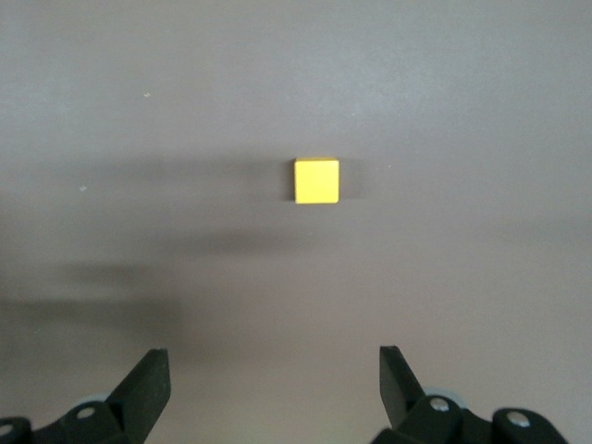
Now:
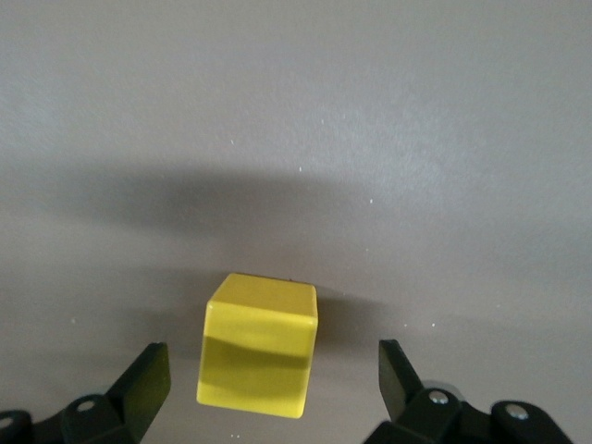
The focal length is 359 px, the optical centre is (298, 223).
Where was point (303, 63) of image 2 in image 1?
[317, 50]
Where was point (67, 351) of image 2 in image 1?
[230, 206]
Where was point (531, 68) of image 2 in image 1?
[423, 33]
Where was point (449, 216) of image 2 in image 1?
[395, 111]
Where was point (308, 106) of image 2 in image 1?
[322, 71]
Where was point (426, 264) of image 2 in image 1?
[388, 135]
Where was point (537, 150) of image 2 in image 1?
[432, 72]
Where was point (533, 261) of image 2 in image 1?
[437, 125]
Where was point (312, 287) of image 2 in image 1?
[337, 155]
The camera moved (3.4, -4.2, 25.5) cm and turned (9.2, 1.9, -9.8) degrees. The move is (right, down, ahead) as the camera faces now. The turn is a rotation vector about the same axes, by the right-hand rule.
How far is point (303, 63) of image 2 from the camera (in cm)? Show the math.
Same point in image 1: (317, 50)
Lens distortion: small
Corrected for the turn = (317, 50) rotated by (-9.2, -1.9, 9.8) degrees = (327, 121)
Parallax in y = 121 − 63 = 58 px
Pixels from centre = 121 − 223 = -102 px
Depth = (focal length × move down − pixels from centre × move ahead) ÷ parallax = (359 × (-4.2) − (-102) × 25.5) ÷ 58 = (-1507.8 − (-2601)) ÷ 58 = 1093.2 ÷ 58 = 18.8 cm
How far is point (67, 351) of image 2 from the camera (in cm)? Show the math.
Same point in image 1: (230, 206)
Lens distortion: small
Corrected for the turn = (230, 206) rotated by (-9.2, -1.9, 9.8) degrees = (216, 251)
Parallax in x = 216 − 67 = 149 px
Pixels from centre = 216 − 298 = -82 px
Depth = (focal length × move right − pixels from centre × move ahead) ÷ parallax = (359 × 3.4 − (-82) × 25.5) ÷ 149 = (1220.6 − (-2091)) ÷ 149 = 3311.6 ÷ 149 = 22.2 cm
